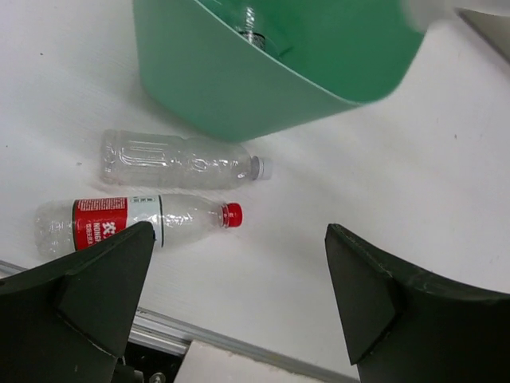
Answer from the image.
Can you tell me the distance from the gripper's fingers to the bottle near [69, 227]?
A. 0.114 m
B. 0.053 m
C. 0.245 m
=> C
